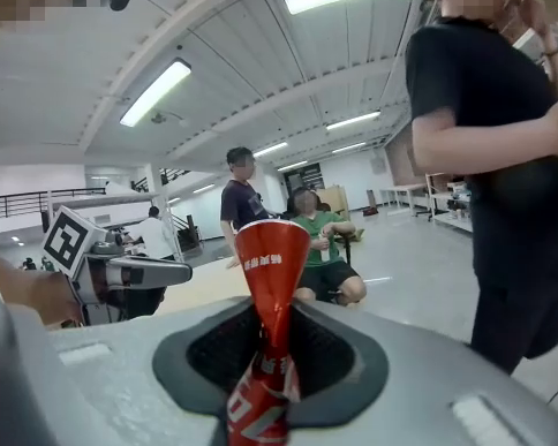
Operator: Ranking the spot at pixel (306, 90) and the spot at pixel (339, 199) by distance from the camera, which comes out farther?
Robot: the spot at pixel (339, 199)
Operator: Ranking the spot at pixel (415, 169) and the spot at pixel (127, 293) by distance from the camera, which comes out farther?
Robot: the spot at pixel (415, 169)
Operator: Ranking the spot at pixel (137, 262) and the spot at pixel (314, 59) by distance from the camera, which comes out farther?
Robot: the spot at pixel (314, 59)
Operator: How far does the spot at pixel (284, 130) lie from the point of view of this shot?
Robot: ~3.85m
